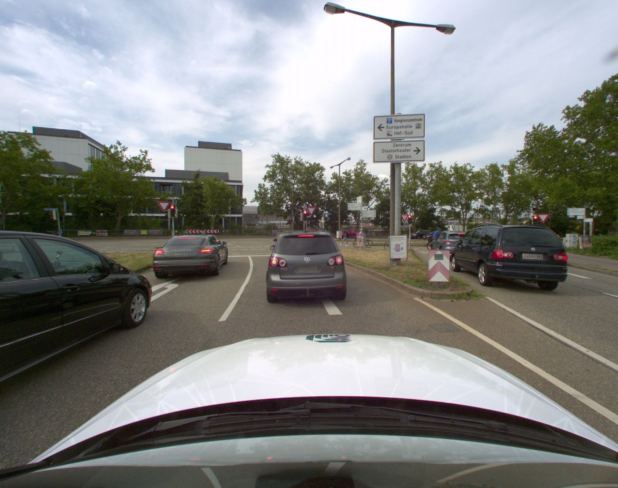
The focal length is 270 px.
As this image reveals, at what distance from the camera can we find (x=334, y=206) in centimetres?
4604

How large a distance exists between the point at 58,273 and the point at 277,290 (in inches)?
127

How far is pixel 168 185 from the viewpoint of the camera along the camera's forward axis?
6044 cm

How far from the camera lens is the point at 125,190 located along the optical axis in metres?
36.5

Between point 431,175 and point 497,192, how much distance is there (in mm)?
22151

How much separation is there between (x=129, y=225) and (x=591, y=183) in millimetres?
62753

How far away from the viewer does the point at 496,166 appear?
53.5 m

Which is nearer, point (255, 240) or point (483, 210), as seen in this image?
point (255, 240)

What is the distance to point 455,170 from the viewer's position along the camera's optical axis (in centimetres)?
5065

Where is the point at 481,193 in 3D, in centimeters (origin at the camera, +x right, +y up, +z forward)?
(3349, 956, 5010)

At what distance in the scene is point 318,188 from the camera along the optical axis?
4743 centimetres

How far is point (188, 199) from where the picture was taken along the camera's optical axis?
42.0m

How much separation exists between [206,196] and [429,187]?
1503 inches

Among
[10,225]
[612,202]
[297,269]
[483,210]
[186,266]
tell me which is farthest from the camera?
[483,210]

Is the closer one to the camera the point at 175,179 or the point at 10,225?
the point at 10,225

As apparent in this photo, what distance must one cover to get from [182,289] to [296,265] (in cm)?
370

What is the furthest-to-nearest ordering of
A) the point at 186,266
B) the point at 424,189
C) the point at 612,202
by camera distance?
the point at 424,189 > the point at 612,202 > the point at 186,266

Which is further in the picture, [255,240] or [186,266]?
[255,240]

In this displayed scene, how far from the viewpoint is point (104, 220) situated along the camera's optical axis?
39.1 metres

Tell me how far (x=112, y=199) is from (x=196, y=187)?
10.7 m

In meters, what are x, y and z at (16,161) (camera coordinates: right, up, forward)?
(-32.47, 9.13, 31.88)

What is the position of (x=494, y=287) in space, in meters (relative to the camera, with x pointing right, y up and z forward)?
(4.98, -1.15, 7.04)

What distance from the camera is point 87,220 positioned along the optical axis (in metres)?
38.5
